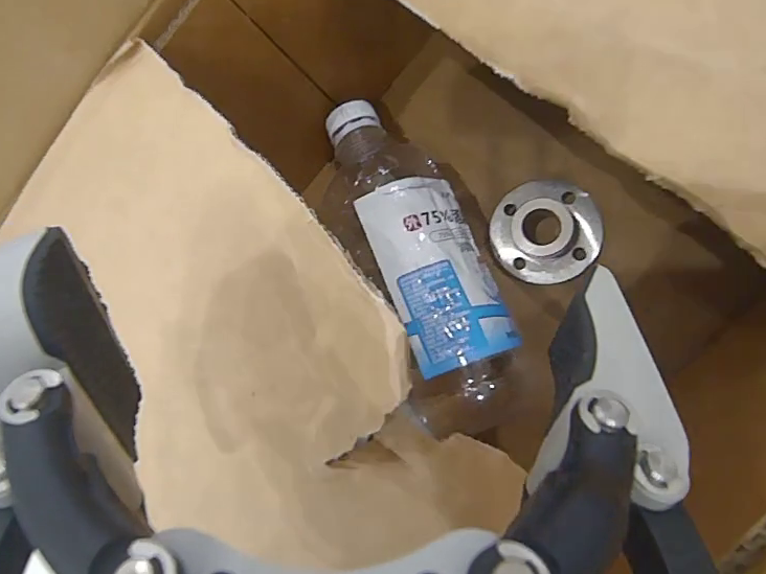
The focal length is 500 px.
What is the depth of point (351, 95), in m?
0.309
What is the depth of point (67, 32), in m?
0.193
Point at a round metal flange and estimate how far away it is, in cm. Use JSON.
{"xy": [547, 230], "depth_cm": 27.4}
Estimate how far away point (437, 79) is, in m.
0.311
